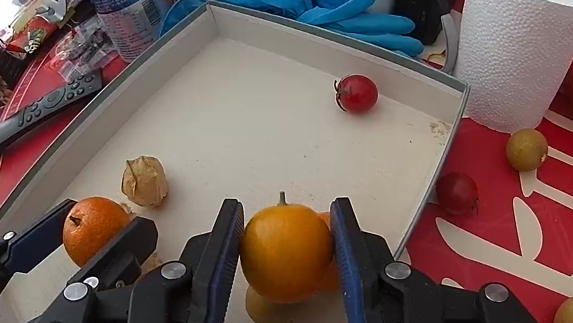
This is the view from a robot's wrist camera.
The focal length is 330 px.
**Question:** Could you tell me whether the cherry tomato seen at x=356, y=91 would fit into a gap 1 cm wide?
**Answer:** No

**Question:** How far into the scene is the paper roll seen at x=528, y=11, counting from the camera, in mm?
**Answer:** Approximately 121 mm

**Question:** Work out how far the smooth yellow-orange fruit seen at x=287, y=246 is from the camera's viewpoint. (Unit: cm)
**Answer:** Approximately 9.3 cm

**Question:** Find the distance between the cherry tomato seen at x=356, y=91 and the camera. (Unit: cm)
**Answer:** Approximately 19.1 cm

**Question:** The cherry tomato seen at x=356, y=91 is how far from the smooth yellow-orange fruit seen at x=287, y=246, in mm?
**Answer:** Approximately 120 mm

